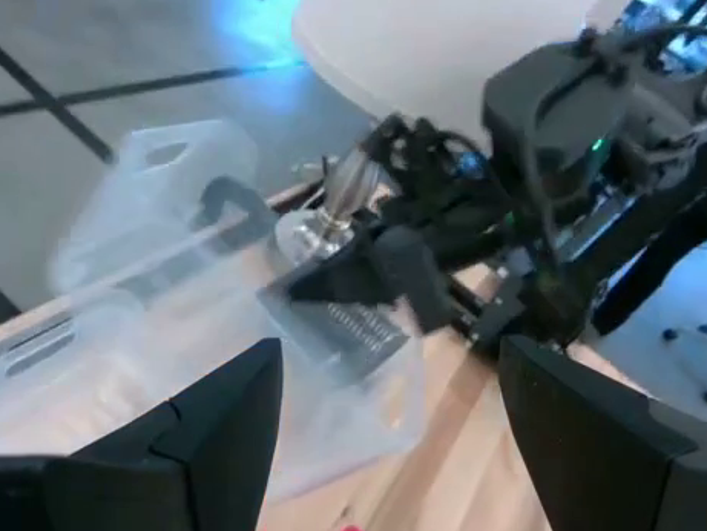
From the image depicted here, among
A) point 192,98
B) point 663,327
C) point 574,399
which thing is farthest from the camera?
point 663,327

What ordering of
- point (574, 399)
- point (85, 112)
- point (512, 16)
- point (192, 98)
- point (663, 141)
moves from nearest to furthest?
point (574, 399), point (663, 141), point (512, 16), point (85, 112), point (192, 98)

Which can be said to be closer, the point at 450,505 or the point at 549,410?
the point at 549,410

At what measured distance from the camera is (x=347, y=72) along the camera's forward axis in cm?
42.4

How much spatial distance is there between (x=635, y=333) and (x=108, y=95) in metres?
2.963

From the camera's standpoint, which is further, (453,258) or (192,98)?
(192,98)

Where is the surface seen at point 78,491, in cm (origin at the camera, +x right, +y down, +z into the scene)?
(-2.2, 1.8, 3.8)

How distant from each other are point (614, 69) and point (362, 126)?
2899 millimetres

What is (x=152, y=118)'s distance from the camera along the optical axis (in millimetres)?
2235

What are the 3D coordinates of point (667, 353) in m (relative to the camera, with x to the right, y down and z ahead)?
(1.742, 0.489, 2.752)

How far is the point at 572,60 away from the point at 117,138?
2.131 m

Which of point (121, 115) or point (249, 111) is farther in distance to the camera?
point (249, 111)

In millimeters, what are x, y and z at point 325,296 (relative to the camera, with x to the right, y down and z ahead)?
(-19, 22, 342)

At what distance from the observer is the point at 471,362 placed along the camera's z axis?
2.235 ft

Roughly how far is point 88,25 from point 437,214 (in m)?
2.915

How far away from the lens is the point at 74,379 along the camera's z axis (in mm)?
442

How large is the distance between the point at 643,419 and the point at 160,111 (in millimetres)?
2525

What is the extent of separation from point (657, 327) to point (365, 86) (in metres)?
3.085

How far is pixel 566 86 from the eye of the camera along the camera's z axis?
9.93 inches

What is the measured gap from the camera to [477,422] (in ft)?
2.013

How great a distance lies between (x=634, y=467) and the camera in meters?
0.064

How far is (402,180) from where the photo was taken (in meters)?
0.306

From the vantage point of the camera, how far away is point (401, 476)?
51.6 cm
